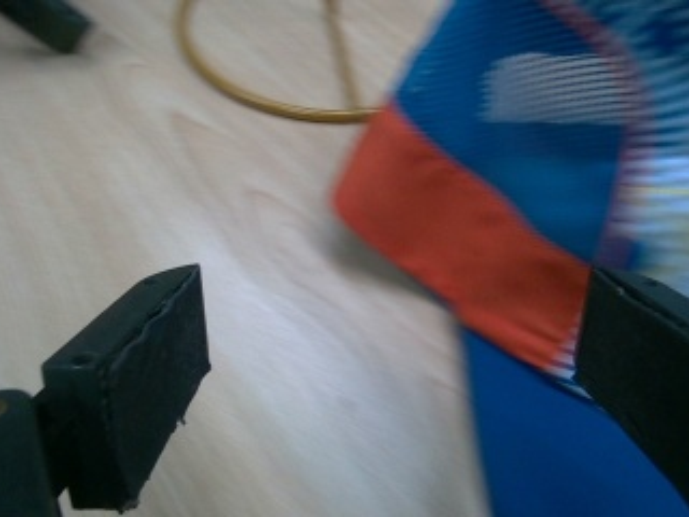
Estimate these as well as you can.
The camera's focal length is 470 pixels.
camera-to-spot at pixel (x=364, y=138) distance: 0.15 metres
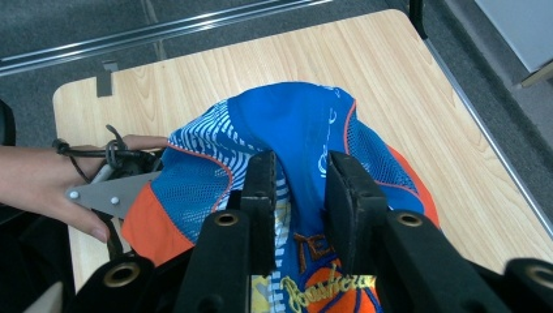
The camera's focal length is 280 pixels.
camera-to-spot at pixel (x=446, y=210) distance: 0.39 metres
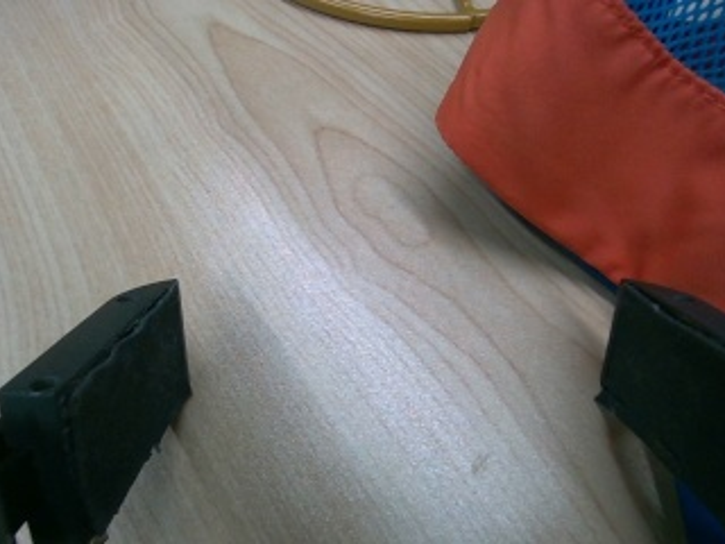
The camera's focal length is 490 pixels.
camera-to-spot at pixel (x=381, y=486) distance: 0.09 metres
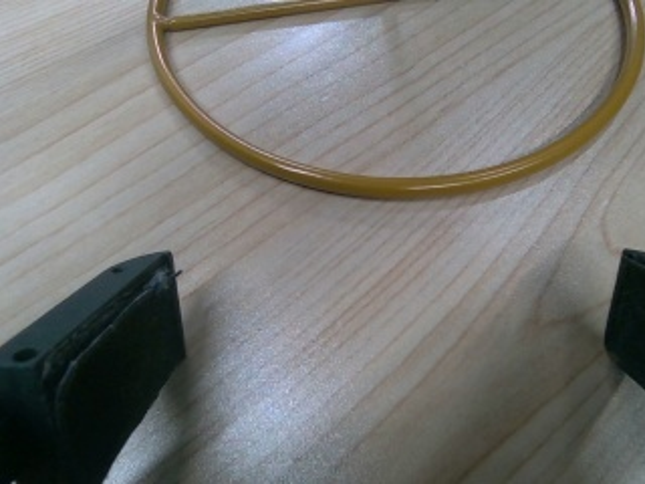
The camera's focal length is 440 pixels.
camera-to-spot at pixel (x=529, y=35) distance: 0.14 metres
